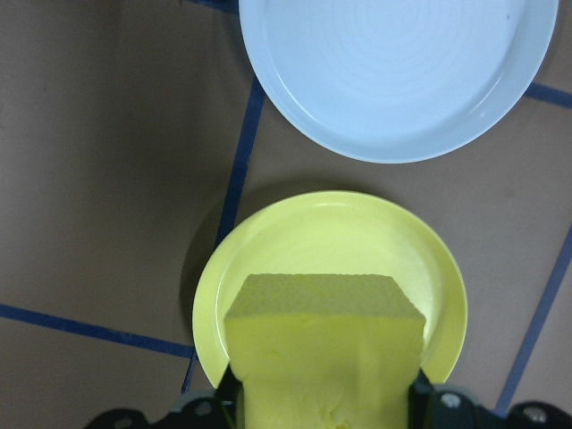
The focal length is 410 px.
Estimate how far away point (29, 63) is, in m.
0.268
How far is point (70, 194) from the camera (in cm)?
28.8
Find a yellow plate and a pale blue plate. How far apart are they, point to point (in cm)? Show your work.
Yellow plate: at (331, 228), depth: about 29.6 cm
Pale blue plate: at (392, 71), depth: about 27.5 cm
Gap across the image: about 11.2 cm
Depth gap = 29.6 - 27.5 = 2.1 cm
Total distance = sqrt(gap across the image^2 + depth gap^2) = sqrt(11.2^2 + 2.1^2) = 11.4 cm
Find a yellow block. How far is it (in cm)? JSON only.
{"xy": [325, 348], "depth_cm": 12.6}
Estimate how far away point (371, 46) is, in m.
0.271
